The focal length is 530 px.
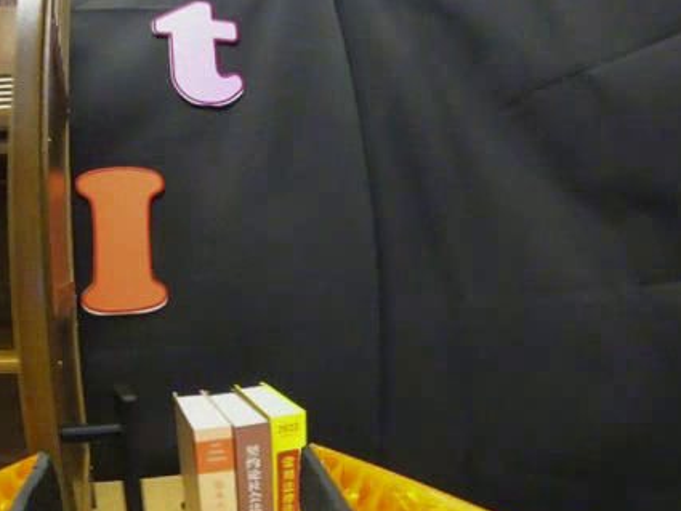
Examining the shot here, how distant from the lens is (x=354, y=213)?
1.176 meters

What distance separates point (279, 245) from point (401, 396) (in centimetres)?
48.5

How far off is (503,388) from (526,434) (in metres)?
0.115

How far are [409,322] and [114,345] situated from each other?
635 millimetres

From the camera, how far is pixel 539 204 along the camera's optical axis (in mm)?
885

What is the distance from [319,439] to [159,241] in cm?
62.3

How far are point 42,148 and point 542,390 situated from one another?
3.019ft

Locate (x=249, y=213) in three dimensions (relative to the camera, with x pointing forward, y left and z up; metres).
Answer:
(1.070, 0.192, 0.100)

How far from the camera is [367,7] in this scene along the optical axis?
1225 millimetres

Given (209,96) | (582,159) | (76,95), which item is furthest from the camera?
(209,96)

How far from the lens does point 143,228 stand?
3.171 feet

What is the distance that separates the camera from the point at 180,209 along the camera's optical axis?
1005 mm

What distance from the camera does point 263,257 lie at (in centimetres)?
107.7

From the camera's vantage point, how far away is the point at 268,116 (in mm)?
1109

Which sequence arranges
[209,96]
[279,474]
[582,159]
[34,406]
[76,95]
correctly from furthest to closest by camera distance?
[209,96] > [76,95] > [582,159] > [279,474] > [34,406]

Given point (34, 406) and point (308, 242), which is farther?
point (308, 242)

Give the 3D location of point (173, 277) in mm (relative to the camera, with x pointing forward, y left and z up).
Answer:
(991, 332, -54)

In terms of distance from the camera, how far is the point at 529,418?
2.887 feet

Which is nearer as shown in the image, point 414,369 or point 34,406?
point 34,406

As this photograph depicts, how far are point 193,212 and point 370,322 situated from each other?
0.492 metres

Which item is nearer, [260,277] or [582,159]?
[582,159]

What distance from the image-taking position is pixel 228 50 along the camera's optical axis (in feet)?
3.578

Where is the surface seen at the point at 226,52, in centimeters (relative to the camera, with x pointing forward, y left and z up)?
(108.8, 24.1, 53.7)
